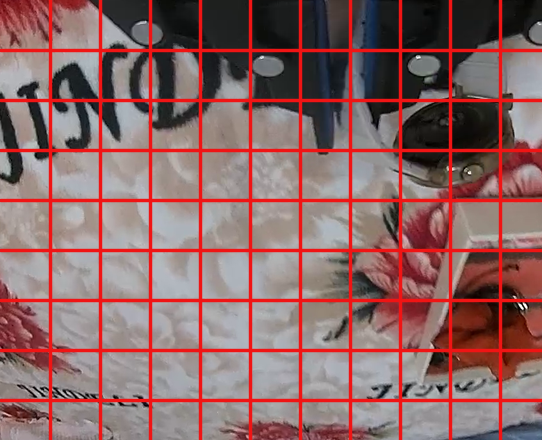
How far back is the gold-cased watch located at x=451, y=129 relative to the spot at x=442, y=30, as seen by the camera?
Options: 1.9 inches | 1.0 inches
1.9 inches

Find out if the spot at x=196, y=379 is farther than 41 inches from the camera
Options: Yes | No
No

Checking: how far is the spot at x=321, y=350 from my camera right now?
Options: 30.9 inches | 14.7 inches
14.7 inches

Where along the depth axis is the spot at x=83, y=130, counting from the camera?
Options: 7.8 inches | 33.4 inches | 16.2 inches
7.8 inches

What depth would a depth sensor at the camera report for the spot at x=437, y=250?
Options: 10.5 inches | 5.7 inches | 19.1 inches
10.5 inches

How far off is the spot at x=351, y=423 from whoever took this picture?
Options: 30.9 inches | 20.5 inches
20.5 inches

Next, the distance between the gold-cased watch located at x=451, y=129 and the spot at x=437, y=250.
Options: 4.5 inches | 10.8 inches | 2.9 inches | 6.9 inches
6.9 inches

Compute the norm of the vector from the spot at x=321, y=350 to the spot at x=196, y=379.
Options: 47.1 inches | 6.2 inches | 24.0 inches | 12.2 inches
6.2 inches

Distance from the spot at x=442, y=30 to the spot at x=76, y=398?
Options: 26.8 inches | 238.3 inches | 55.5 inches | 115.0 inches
26.8 inches

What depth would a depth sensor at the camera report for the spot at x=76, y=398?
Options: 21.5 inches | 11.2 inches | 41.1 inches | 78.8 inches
21.5 inches

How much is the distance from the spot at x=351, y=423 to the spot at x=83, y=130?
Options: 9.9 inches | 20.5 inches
20.5 inches

